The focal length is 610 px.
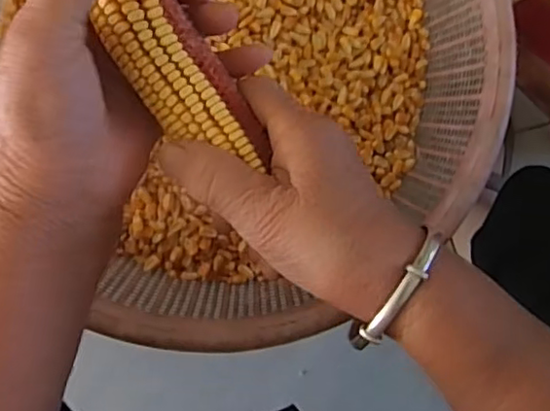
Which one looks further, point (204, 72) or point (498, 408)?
point (204, 72)

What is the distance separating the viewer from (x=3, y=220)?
25.4 cm

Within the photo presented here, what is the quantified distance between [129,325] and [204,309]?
50 mm

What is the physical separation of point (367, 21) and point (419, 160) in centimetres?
11.1

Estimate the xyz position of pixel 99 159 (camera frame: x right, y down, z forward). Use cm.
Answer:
(-7.4, -2.1, 27.0)

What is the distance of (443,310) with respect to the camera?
249mm

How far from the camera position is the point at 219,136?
0.910 feet

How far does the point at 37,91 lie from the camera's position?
0.241 meters

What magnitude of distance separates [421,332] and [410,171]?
0.213 meters

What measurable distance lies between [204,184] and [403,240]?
87 millimetres

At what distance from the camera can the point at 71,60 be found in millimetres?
247

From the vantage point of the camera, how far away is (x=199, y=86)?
0.895 feet

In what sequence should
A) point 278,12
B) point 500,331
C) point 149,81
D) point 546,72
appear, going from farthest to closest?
1. point 546,72
2. point 278,12
3. point 149,81
4. point 500,331

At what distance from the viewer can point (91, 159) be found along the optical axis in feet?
0.872

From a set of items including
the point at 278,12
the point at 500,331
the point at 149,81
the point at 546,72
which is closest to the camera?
the point at 500,331

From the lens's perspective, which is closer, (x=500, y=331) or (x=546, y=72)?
(x=500, y=331)

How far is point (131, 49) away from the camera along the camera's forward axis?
0.272 metres

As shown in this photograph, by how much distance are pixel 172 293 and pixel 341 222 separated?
203mm

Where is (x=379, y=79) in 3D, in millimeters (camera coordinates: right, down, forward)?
(79, -96, 451)

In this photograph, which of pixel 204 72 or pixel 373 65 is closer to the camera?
pixel 204 72

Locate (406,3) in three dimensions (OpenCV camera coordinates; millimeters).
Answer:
(100, -154, 444)

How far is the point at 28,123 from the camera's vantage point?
0.801 ft

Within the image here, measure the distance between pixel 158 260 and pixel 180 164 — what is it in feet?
0.587
